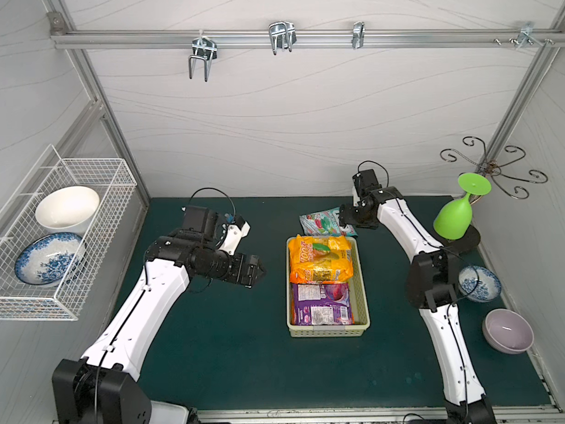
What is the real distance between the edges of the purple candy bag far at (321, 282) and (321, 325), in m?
0.12
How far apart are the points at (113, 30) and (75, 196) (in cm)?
42.9
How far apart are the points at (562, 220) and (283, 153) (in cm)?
79.7
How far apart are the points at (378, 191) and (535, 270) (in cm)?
40.1
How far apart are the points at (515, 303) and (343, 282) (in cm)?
55.2
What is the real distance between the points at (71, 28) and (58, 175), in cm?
36.5
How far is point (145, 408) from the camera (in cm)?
45.3
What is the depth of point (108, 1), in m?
0.79
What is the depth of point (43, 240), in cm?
65.2
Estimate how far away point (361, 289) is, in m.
0.92
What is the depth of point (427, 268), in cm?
67.4
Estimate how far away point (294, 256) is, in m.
0.95
